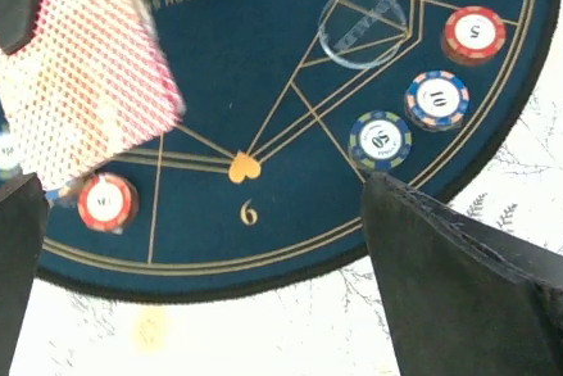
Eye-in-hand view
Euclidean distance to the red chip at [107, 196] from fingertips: 26.3 cm
